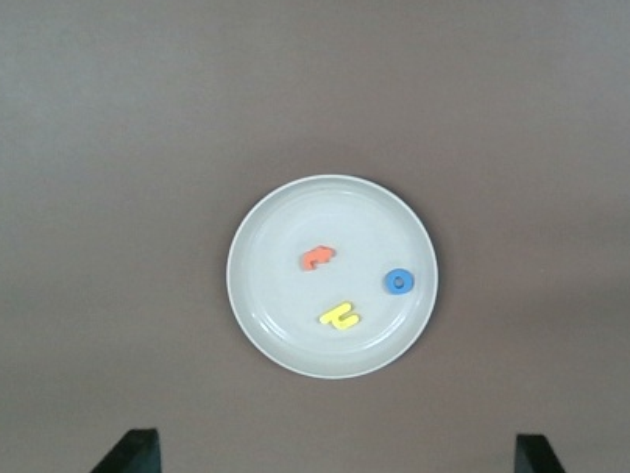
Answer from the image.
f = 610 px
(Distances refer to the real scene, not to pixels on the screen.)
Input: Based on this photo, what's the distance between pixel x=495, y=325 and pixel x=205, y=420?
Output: 12.3 in
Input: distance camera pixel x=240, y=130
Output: 22.7 in
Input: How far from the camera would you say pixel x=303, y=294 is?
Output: 23.5 in
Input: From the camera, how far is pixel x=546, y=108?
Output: 21.5 in
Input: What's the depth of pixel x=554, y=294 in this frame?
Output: 22.8 in
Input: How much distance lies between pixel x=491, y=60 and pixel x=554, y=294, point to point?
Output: 9.3 in
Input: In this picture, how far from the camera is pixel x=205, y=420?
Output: 25.1 in
